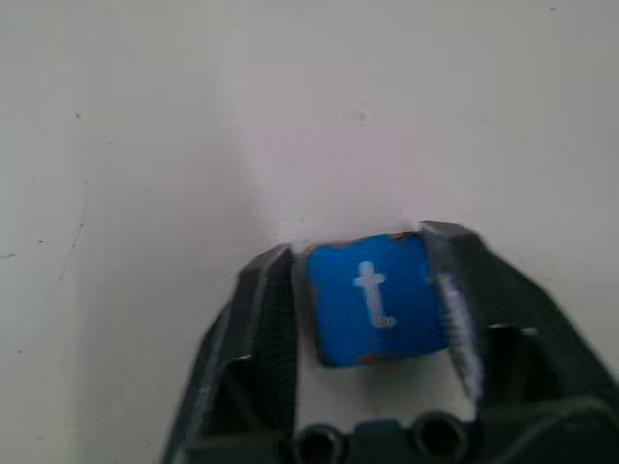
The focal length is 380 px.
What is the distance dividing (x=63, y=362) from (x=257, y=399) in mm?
70

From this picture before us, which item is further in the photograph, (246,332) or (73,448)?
(73,448)

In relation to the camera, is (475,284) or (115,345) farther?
(115,345)

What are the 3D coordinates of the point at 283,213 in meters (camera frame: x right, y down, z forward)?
(-0.006, -0.006, 0.118)

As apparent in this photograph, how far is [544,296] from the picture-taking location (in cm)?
7.1

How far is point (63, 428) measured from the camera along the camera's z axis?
0.328 feet

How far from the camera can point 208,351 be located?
0.07 m

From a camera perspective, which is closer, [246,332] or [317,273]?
[246,332]

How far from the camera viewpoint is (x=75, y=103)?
12.9 centimetres

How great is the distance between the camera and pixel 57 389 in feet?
0.34

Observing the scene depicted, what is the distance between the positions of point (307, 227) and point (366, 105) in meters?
0.05

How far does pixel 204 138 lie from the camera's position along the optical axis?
0.408ft

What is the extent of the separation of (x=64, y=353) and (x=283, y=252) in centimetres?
6.9

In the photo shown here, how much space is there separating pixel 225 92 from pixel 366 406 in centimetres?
10.7

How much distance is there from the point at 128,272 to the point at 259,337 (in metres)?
0.06

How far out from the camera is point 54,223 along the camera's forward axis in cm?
11.8

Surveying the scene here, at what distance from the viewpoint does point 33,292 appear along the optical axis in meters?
0.11

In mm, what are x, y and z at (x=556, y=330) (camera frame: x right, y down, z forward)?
(44, 17, 65)

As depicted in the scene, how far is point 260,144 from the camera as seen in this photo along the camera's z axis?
124mm

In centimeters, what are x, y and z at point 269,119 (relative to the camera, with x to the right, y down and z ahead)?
(-1.2, -3.7, 12.6)

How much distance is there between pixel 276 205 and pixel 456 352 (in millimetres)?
66
